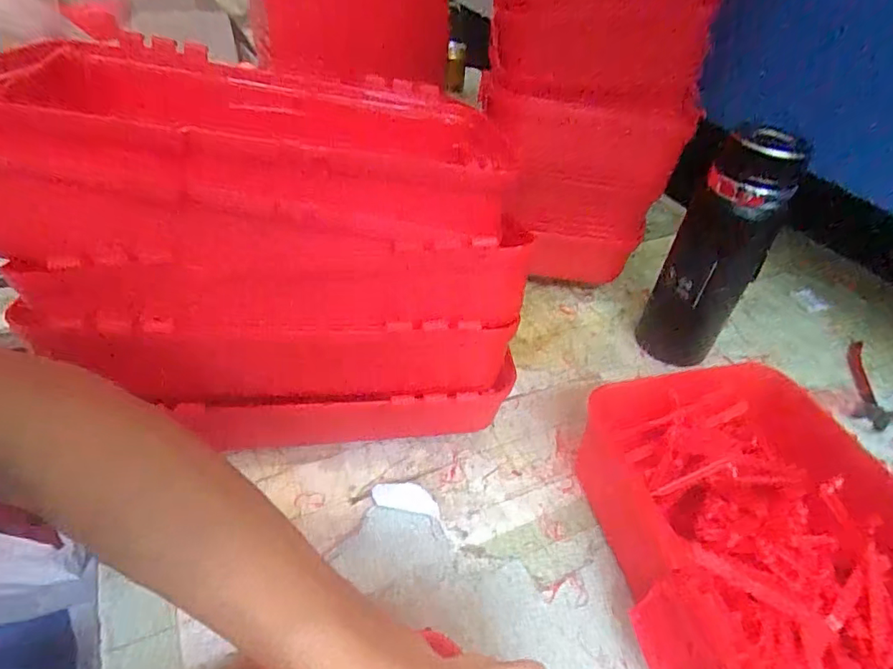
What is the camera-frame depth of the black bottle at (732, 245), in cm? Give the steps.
Edges: (774, 127), (670, 365)
True span across the view ≈ 26.3 cm
Span in pixels = sqrt((774 - 670)^2 + (365 - 127)^2) = 260 px
Focal length ≈ 520 px
Distance = focal length * true span / span in pixels = 520 * 26.3 / 260 = 52.6 cm
